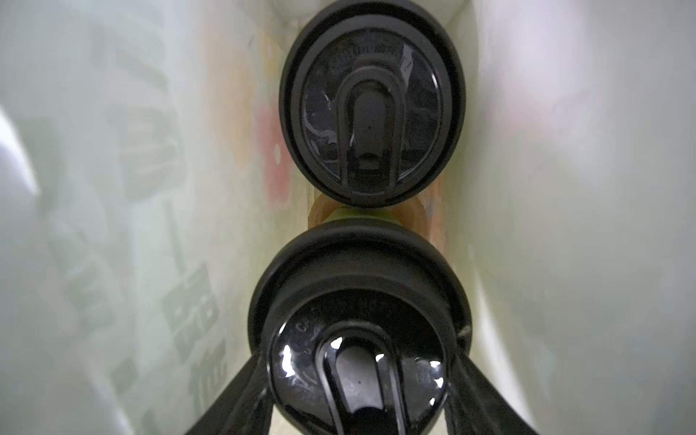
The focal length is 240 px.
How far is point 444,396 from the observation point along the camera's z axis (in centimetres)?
8.2

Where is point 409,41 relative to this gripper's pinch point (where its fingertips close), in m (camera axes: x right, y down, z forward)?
(0.020, -0.110, -0.004)

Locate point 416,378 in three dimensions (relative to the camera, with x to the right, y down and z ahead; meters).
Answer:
(0.019, 0.051, 0.081)

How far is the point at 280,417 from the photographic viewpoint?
4.00 inches

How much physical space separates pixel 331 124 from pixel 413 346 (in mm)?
85

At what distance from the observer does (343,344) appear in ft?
0.248

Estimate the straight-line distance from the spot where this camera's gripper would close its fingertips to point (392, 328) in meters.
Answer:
0.027

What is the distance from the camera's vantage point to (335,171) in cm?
11.4

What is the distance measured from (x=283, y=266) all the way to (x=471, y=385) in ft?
0.237

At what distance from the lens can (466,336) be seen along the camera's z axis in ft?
0.304

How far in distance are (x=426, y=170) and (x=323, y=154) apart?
48mm

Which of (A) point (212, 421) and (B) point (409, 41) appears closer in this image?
(A) point (212, 421)

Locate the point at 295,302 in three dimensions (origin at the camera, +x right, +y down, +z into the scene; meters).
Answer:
(-0.019, 0.025, 0.074)

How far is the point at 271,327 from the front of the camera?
7.6cm

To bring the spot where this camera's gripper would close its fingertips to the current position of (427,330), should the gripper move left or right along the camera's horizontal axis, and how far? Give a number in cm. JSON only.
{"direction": "right", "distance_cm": 2.3}

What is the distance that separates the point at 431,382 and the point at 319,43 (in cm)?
11.9

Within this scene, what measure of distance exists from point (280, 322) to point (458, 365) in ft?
0.204

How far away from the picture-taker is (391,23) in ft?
0.287

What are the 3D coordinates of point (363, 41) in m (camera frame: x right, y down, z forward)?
(0.002, -0.060, 0.091)

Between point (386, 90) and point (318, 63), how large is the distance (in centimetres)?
2.8

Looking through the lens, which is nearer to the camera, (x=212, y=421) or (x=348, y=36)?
(x=212, y=421)

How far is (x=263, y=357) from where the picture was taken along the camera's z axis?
0.252 ft

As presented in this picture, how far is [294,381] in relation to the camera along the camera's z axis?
0.263 feet
